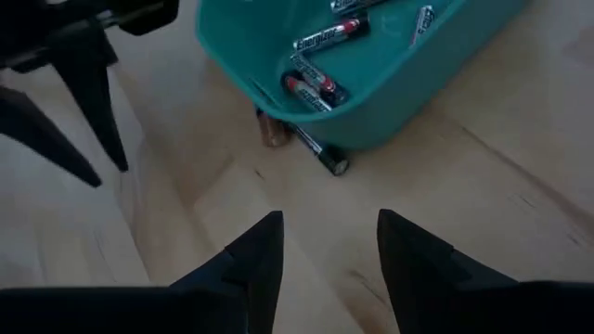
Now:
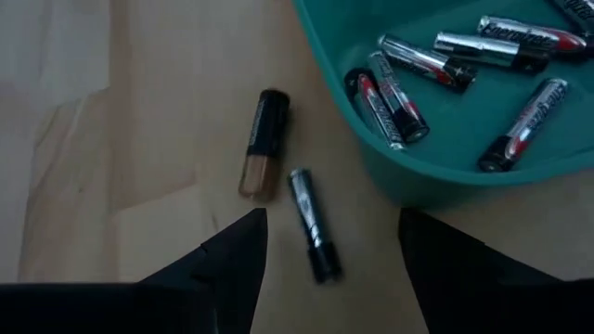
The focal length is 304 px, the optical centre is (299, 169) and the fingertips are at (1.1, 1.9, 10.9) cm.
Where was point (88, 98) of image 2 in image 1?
[138, 149]
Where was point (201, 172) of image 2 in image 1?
[233, 151]
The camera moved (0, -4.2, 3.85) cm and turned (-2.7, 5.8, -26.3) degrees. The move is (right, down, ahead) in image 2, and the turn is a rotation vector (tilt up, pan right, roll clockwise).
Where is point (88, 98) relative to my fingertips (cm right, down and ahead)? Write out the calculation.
In image 1: (138, 149)
Lens distortion: small
Corrected for the turn = (138, 149) rotated by (2.7, -5.8, 26.3) degrees = (127, 52)
Shift in y = 52 - 98 = -46 px
Pixels from centre = 52 - 169 = -117 px
Depth = (focal length * move down - pixels from centre * move ahead) / shift = (304 * (-4.2) - (-117) * 3.85) / (-46) = (-1276.8 - (-450.45)) / (-46) = -826.35 / (-46) = 18.0 cm
Right of the camera ≈ -12.7 cm
Down from the camera ≈ -4.2 cm
Offset = (right, down, depth) - fingertips = (-12.7, -4.2, 18.0) - (1.1, 1.9, 10.9) = (-13.8, -6.1, 7.1) cm
Between the fingers? no
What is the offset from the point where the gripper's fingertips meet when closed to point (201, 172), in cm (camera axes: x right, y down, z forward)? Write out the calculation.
In image 1: (233, 151)
Lens distortion: small
Corrected for the turn = (233, 151) rotated by (2.7, -5.8, 26.3) degrees = (219, 101)
Shift in y = 101 - 172 = -71 px
Pixels from centre = 101 - 169 = -68 px
Depth = (focal length * move down - pixels from centre * move ahead) / shift = (304 * (-4.2) - (-68) * 3.85) / (-71) = (-1276.8 - (-261.8)) / (-71) = -1015 / (-71) = 14.3 cm
Right of the camera = (x - centre x) * depth / focal length = (201 - 299) * 14.3 / 304 = -4.6 cm
Down from the camera = (y - centre y) * depth / focal length = (172 - 169) * 14.3 / 304 = 0.1 cm
Offset = (right, down, depth) - fingertips = (-4.6, 0.1, 14.3) - (1.1, 1.9, 10.9) = (-5.7, -1.8, 3.4) cm
Between the fingers? no
